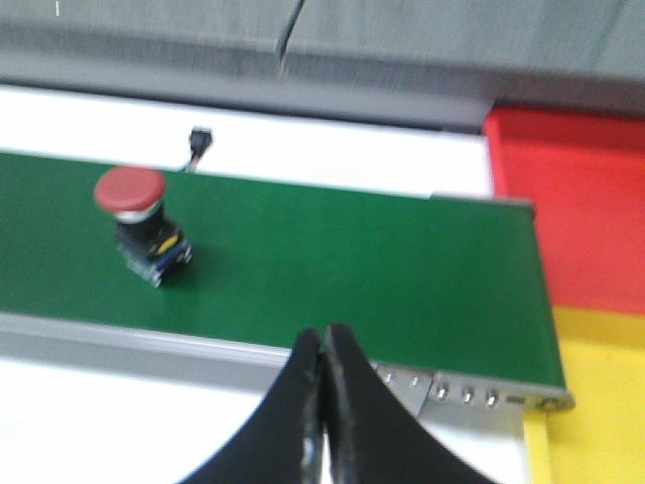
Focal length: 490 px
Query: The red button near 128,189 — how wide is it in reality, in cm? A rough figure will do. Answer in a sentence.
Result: I'd say 4 cm.
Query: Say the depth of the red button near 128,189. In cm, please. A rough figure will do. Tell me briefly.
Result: Close to 27 cm.
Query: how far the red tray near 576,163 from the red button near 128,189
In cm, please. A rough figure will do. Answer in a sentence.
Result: The distance is about 43 cm.
